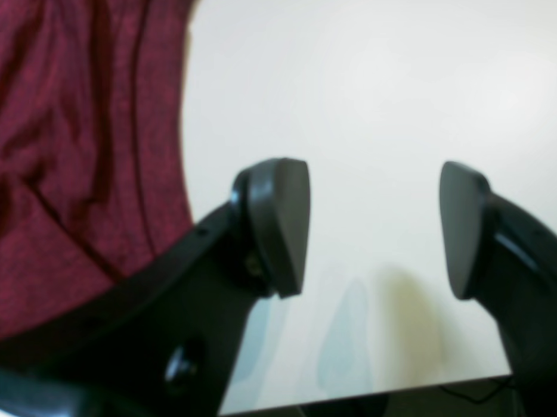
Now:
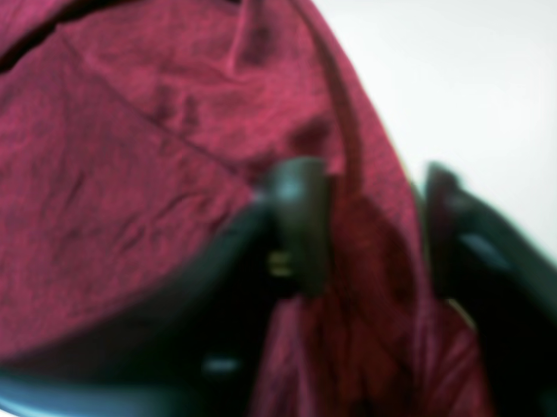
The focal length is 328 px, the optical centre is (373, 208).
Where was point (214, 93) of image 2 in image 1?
out of view
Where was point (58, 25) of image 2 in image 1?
out of view
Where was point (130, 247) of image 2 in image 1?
out of view
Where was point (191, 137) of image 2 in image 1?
out of view
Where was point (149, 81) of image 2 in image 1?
out of view
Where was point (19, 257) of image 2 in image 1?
out of view
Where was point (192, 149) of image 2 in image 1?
out of view
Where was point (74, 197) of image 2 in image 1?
out of view
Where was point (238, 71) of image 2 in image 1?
out of view
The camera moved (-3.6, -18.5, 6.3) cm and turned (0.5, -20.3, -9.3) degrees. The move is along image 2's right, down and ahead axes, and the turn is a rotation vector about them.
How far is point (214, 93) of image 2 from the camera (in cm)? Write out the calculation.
In image 1: out of view, so can't triangulate
Estimated depth: about 12.5 cm
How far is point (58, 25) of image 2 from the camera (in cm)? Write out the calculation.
In image 1: out of view, so can't triangulate
Estimated depth: about 12.8 cm
